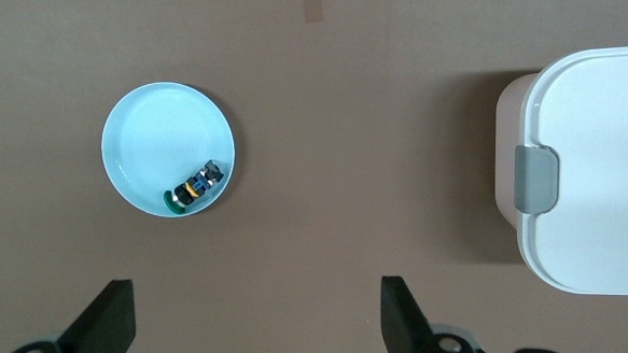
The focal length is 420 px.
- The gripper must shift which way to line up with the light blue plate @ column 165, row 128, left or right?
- left
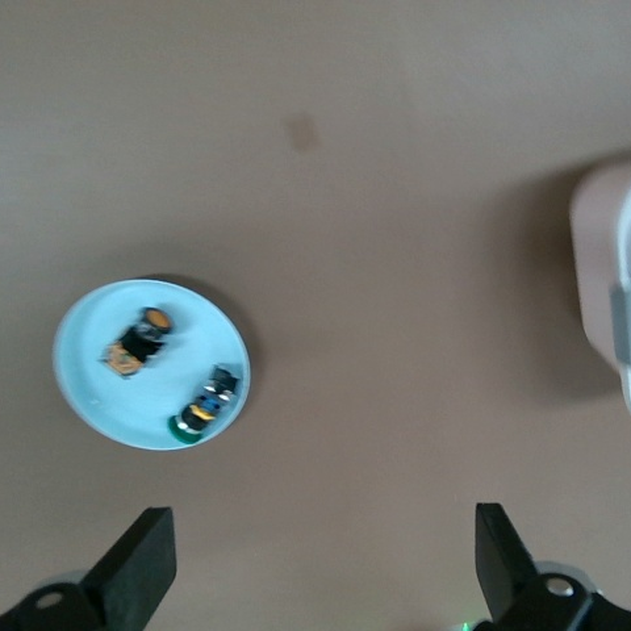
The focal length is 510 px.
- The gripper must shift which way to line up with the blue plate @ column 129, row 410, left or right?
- left
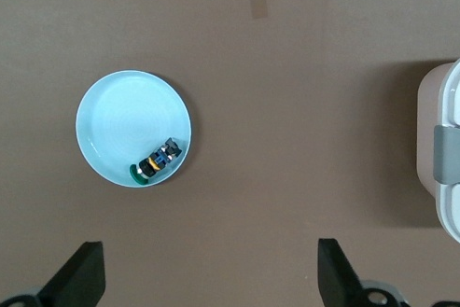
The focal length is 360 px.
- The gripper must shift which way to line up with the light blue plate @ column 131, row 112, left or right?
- left
